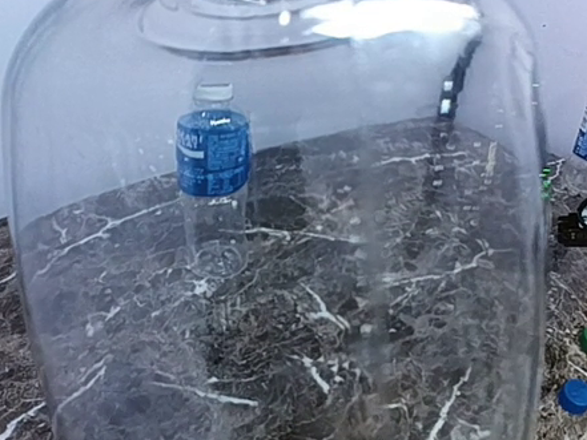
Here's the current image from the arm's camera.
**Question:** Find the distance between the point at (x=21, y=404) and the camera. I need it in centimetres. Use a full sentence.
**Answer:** In this image, the depth of the point at (x=21, y=404) is roughly 29.2 centimeters.

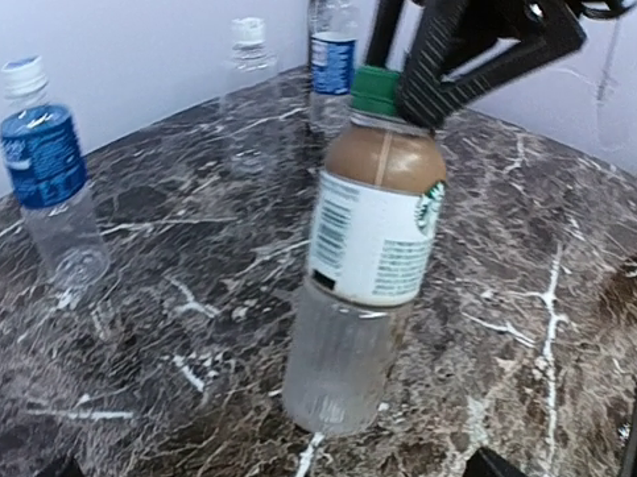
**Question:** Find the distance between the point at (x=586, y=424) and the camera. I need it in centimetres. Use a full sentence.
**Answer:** In this image, the depth of the point at (x=586, y=424) is roughly 29.2 centimeters.

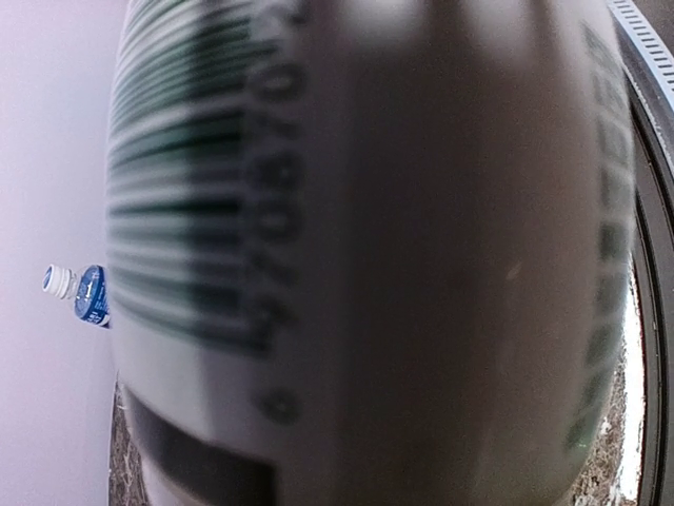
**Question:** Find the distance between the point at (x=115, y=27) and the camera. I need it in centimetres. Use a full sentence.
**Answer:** In this image, the depth of the point at (x=115, y=27) is roughly 59.6 centimeters.

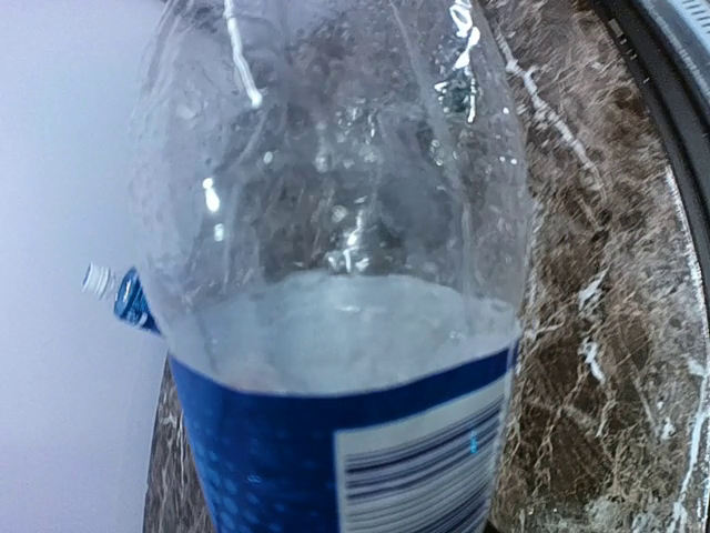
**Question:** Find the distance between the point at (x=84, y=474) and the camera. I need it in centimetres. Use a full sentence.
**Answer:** In this image, the depth of the point at (x=84, y=474) is roughly 45.9 centimeters.

